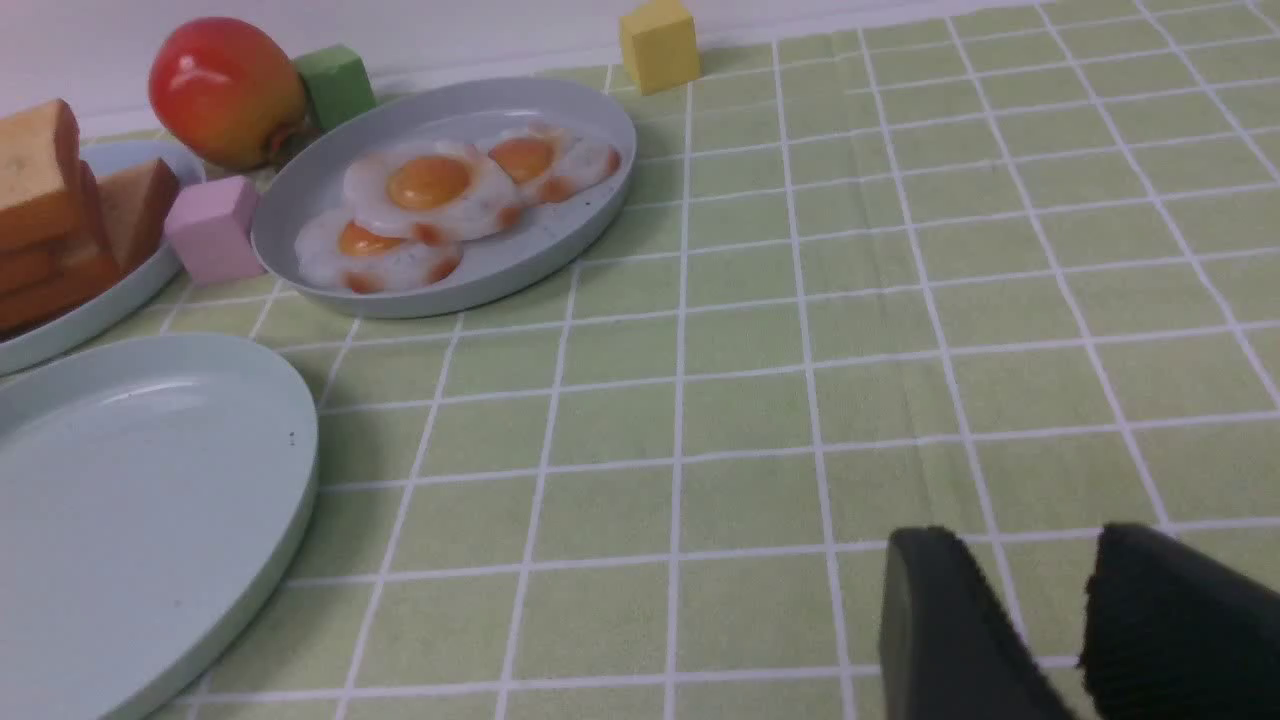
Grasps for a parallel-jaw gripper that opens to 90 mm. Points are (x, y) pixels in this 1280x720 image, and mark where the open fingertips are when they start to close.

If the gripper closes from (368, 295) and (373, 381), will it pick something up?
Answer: No

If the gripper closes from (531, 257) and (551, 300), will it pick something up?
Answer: Yes

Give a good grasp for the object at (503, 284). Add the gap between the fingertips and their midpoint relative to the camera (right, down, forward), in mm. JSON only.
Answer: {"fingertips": [[484, 340], [486, 268]], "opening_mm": 49, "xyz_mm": [-73, -31, 383]}

